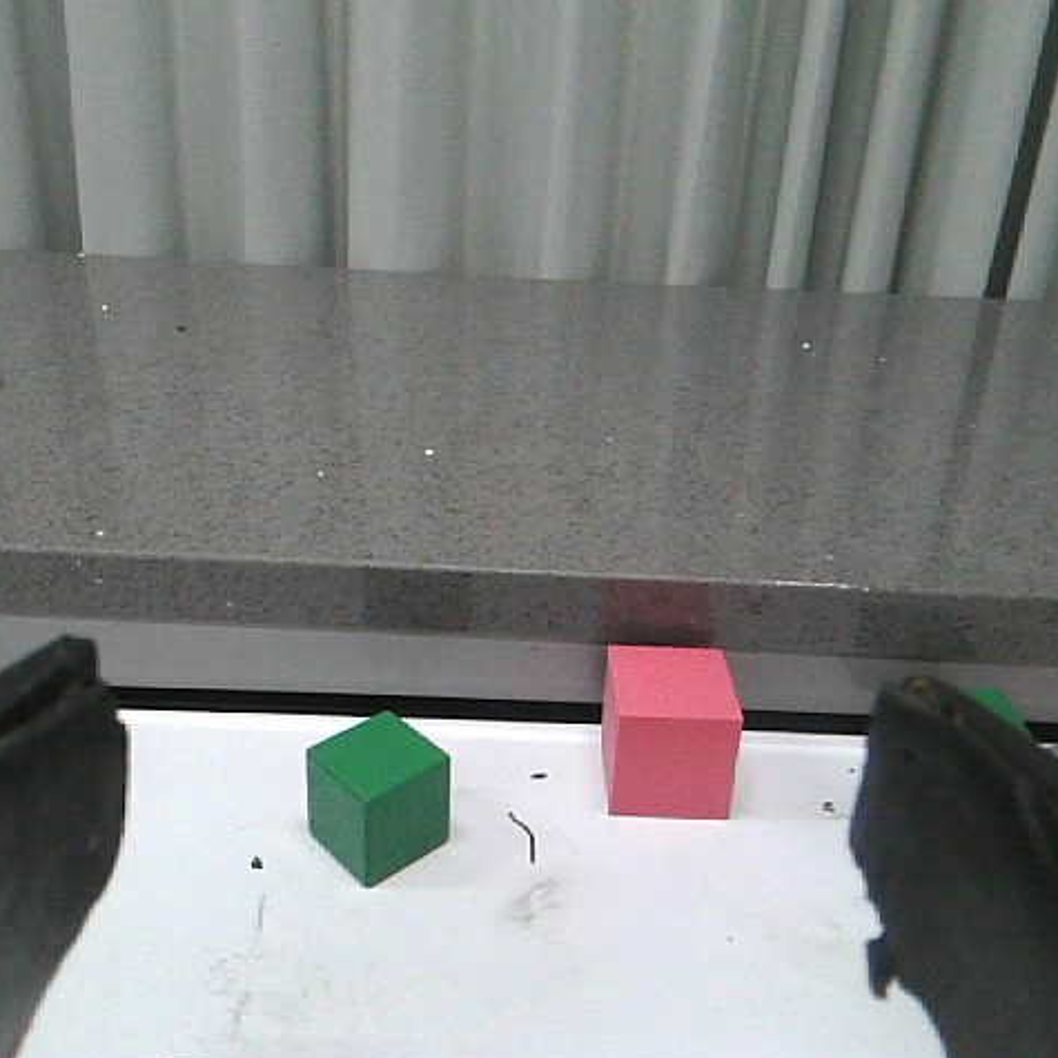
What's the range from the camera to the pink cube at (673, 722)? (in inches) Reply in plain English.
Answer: Measured from the camera, the pink cube at (673, 722) is 20.0 in away.
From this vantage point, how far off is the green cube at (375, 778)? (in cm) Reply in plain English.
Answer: The estimated depth of the green cube at (375, 778) from the camera is 47.9 cm.
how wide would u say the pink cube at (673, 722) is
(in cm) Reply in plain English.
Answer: From the image, the width of the pink cube at (673, 722) is estimated at 6.7 cm.
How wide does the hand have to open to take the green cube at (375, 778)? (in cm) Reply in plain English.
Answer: The width of the green cube at (375, 778) is 7.1 cm.
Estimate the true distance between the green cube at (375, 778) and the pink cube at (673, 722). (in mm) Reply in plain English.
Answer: Taking depth into account, the green cube at (375, 778) and the pink cube at (673, 722) are 139 mm apart.
